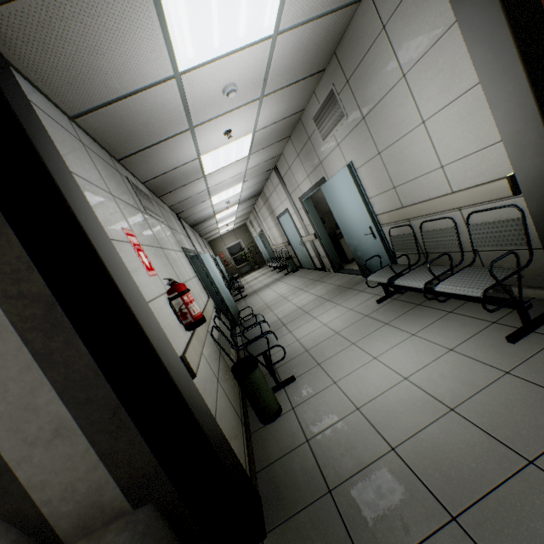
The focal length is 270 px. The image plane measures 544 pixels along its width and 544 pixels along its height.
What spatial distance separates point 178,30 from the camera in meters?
2.01

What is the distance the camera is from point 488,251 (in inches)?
110

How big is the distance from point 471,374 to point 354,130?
3.24 m

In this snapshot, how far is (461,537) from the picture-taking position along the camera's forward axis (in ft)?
4.15

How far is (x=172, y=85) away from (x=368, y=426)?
3.40 m

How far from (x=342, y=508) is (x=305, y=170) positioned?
5582mm

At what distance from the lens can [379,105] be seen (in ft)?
10.4

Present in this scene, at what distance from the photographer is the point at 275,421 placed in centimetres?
269

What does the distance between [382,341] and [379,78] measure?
115 inches

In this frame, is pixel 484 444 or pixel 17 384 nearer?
pixel 17 384

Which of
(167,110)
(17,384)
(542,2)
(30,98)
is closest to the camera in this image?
(17,384)

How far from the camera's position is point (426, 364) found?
243 centimetres

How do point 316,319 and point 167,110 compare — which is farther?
point 316,319

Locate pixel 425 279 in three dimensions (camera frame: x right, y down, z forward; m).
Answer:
(1.66, 0.08, 2.95)

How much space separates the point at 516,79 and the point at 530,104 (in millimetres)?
205

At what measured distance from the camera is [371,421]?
6.99 ft

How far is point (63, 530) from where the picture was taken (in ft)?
4.98

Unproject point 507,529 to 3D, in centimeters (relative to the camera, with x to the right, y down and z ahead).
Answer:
(105, 115, 121)

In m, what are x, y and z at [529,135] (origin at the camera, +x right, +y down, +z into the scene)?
(1.88, -1.00, 1.99)

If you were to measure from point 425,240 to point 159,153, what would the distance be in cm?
361

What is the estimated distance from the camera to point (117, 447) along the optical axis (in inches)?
60.8

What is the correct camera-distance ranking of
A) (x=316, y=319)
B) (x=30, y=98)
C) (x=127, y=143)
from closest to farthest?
(x=30, y=98)
(x=127, y=143)
(x=316, y=319)

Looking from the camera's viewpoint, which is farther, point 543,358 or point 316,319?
point 316,319
